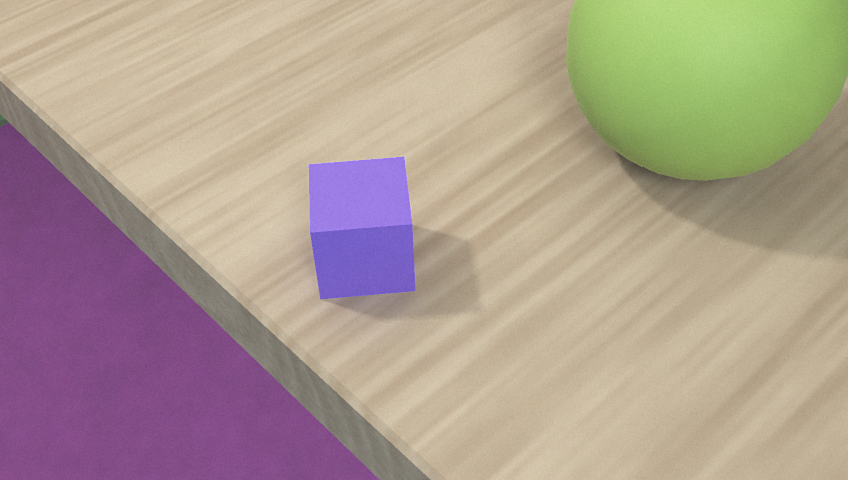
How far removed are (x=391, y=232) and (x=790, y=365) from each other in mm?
109

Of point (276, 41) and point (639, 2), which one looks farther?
point (276, 41)

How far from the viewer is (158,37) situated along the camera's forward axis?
0.370m

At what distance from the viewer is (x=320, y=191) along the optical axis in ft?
0.890

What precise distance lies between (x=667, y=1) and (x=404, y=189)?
0.085 metres

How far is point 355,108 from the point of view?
33.8 centimetres

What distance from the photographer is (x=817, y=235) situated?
0.292 meters

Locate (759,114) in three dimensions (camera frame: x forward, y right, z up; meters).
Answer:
(0.264, 0.088, 0.033)

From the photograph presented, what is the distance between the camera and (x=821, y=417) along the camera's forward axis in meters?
0.249

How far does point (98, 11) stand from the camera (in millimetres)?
383

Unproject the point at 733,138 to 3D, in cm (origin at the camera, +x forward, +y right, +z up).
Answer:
(26.8, 8.3, 2.7)

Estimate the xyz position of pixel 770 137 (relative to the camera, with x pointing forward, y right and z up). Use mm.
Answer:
(270, 93, 28)

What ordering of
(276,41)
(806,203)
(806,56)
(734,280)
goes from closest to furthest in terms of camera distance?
(806,56) → (734,280) → (806,203) → (276,41)

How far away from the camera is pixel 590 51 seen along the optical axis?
10.98 inches

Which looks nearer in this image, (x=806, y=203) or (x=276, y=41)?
(x=806, y=203)

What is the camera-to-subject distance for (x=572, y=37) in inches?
11.38

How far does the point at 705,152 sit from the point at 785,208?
4.3cm

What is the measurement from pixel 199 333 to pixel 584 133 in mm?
1097

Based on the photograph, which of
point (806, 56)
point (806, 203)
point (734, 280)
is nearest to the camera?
point (806, 56)

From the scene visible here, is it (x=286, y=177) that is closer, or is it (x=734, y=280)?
(x=734, y=280)

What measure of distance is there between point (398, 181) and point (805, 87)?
0.362 ft

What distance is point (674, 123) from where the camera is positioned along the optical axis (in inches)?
10.59

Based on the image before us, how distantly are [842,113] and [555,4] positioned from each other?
0.364 feet
